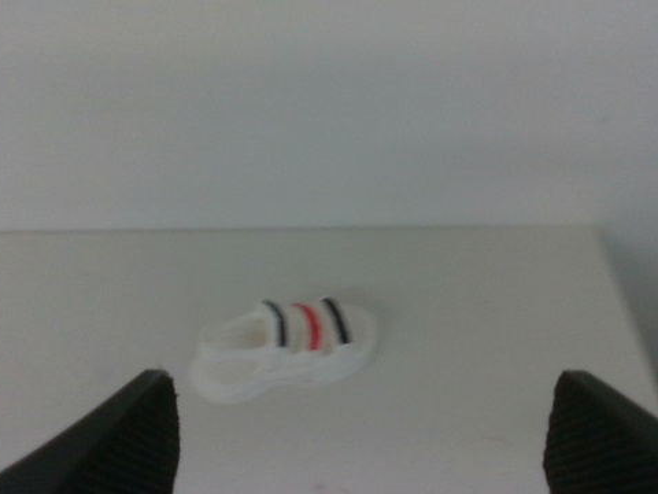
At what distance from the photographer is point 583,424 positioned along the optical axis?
10.4 centimetres

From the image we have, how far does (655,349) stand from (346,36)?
0.548 meters

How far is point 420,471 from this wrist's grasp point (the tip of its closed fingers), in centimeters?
31.4

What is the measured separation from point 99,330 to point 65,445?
42.8 centimetres

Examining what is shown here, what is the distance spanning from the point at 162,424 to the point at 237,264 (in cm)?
43.1

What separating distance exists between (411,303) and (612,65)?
0.746ft

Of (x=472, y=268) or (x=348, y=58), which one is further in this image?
(x=472, y=268)

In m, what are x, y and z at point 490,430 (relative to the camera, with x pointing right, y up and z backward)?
(0.109, -0.124, -0.422)

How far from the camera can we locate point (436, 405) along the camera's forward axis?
0.435 m

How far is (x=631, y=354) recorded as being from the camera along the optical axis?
1.504 ft

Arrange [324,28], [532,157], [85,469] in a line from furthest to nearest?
[532,157] → [324,28] → [85,469]

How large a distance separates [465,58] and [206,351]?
0.275 metres

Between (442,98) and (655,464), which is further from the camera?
(442,98)

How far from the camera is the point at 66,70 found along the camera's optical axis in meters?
0.434

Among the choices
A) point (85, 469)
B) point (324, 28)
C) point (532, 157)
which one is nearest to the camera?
point (85, 469)

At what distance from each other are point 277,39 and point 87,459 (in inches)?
15.05

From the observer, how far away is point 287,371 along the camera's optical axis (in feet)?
1.423

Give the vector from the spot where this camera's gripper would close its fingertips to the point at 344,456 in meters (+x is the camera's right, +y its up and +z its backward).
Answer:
(0.004, -0.108, -0.296)

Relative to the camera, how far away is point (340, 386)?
1.471 feet

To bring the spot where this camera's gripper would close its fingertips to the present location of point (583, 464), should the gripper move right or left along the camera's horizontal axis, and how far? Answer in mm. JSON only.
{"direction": "right", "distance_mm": 36}

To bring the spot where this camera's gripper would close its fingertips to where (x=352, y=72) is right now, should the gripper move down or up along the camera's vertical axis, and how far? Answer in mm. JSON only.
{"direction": "up", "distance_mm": 156}

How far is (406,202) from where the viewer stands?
1.759ft

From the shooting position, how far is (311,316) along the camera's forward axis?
17.61 inches

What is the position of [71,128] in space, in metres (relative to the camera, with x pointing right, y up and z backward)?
(-0.194, 0.090, -0.471)

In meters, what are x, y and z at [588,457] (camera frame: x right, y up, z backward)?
(0.043, -0.034, -0.102)

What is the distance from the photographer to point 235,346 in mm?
431

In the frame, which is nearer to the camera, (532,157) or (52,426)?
(52,426)
